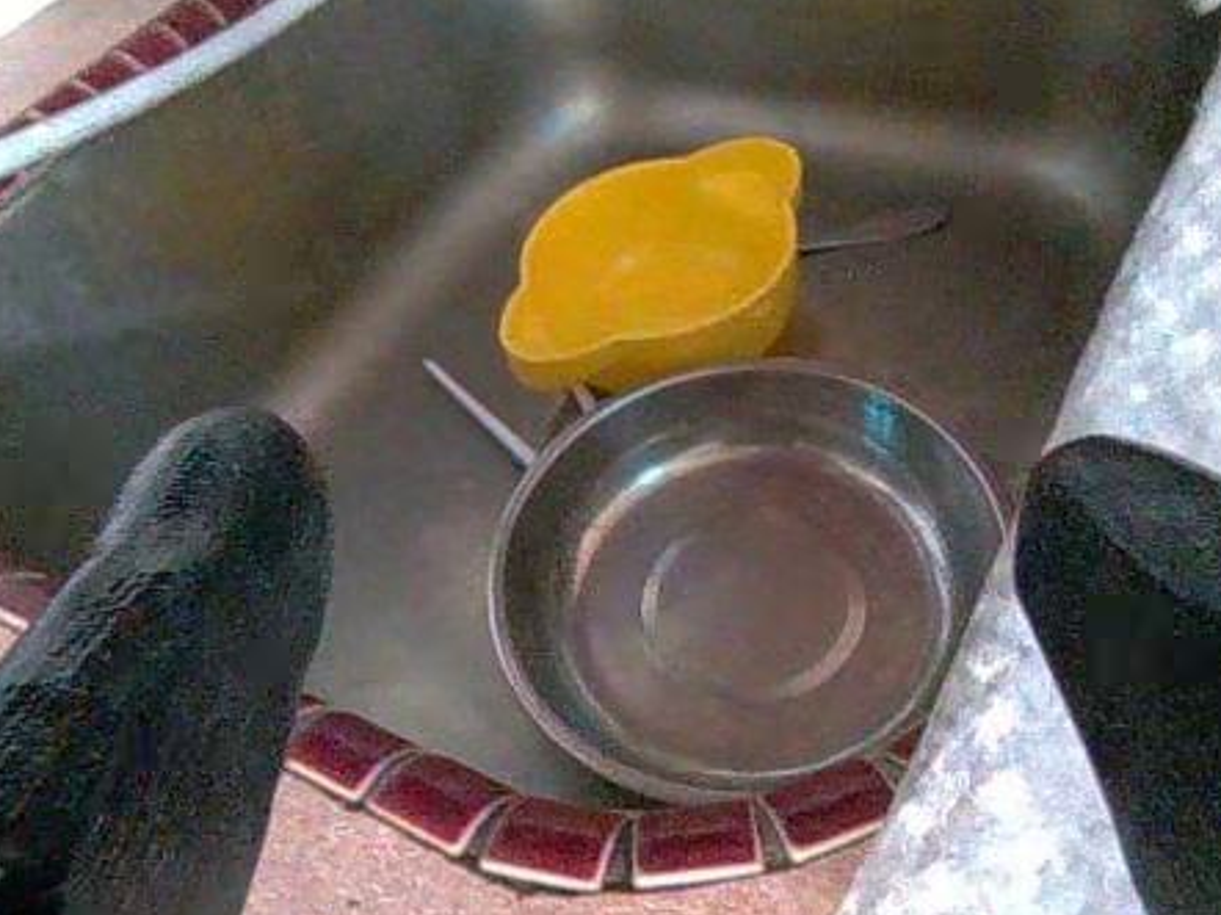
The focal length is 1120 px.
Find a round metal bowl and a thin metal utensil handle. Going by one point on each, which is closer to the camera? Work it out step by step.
Round metal bowl: pixel (738, 570), depth ~ 36.5 cm
Thin metal utensil handle: pixel (454, 391), depth ~ 43.4 cm
Comparison: 36.5 < 43.4
Answer: round metal bowl
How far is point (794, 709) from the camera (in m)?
0.33
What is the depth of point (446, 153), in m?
0.48
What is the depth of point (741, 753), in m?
0.33
